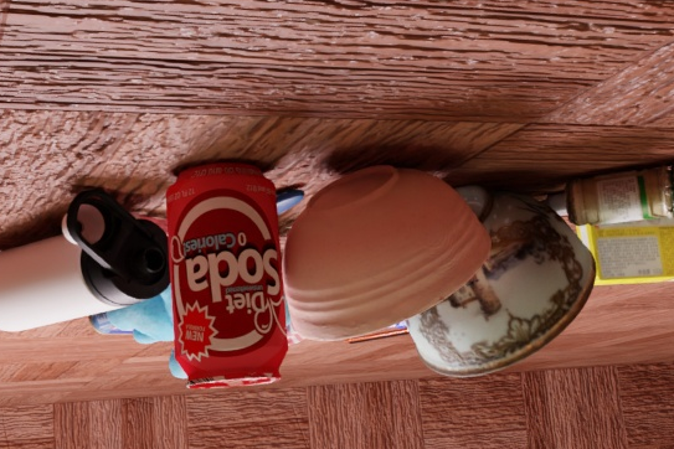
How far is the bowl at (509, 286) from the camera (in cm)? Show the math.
Endpoints: (531, 196), (461, 377)
True span ≈ 15.0 cm
Apparent span = √((531 − 461)² + (377 − 196)²) = 194 px
Focal length ≈ 1140 px
Distance = focal length × true span ÷ apparent span = 1140 × 15.0 ÷ 194 = 88.1 cm
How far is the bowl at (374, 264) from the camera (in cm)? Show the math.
Endpoints: (284, 252), (490, 252)
True span ≈ 14.1 cm
Apparent span = 490 − 284 = 206 px
Distance = focal length × true span ÷ apparent span = 1140 × 14.1 ÷ 206 = 78.0 cm
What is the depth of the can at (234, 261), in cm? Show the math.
Endpoints: (219, 162), (234, 386)
True span ≈ 15.0 cm
Apparent span = √((234 − 219)² + (386 − 162)²) = 225 px
Distance = focal length × true span ÷ apparent span = 1140 × 15.0 ÷ 225 = 76.0 cm
